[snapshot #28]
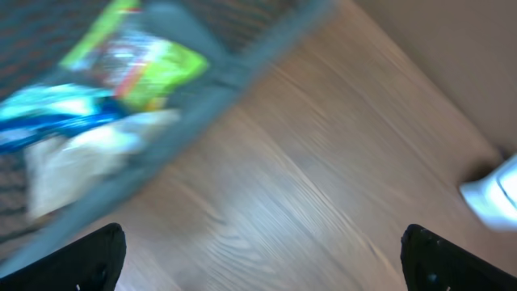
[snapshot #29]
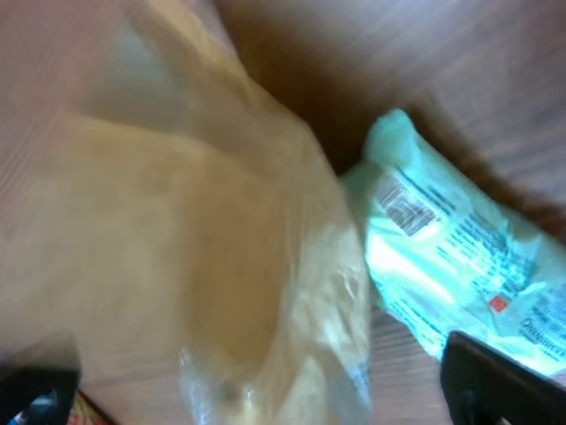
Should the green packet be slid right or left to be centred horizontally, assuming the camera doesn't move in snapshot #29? Left
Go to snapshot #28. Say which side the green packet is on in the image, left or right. Left
